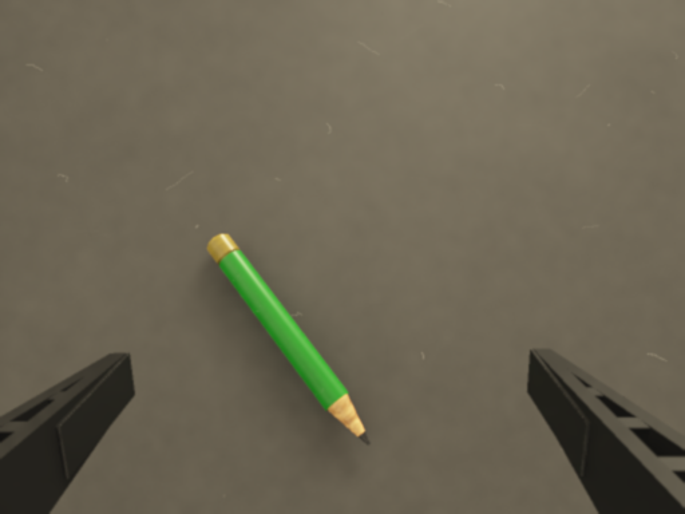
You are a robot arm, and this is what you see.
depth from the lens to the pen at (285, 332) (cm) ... 18.9
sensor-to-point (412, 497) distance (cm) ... 18.0
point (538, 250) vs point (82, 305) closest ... point (82, 305)
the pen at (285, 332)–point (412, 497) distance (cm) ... 7.1
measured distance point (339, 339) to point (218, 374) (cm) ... 4.6
